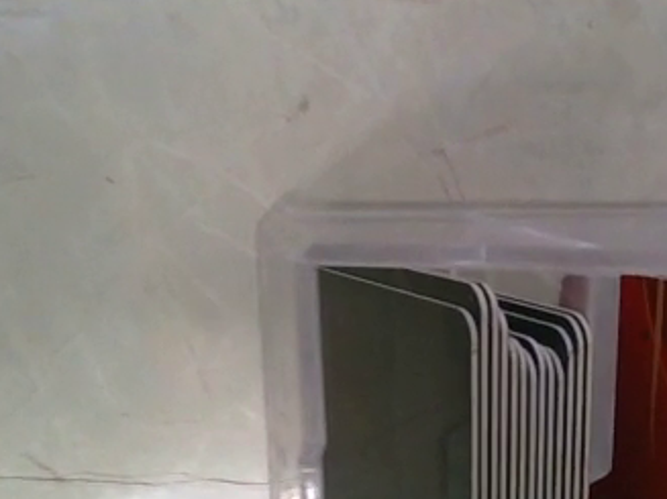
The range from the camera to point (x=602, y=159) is 12.5 centimetres.
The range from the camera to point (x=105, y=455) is 14.9 centimetres.
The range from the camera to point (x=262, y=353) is 14.1 centimetres.
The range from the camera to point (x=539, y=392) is 8.0 centimetres.
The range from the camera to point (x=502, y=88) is 12.8 centimetres.
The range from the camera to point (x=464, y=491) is 8.1 centimetres.
